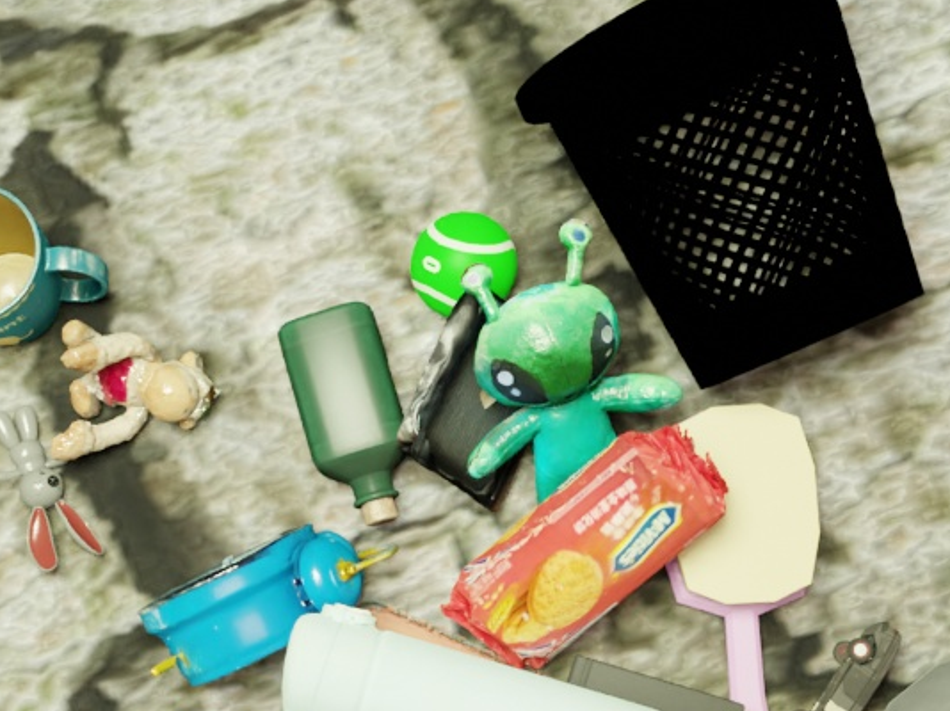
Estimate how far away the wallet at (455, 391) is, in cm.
98.7
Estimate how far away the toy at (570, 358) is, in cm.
96.0
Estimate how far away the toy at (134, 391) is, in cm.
102.3
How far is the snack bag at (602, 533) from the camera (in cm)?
94.8
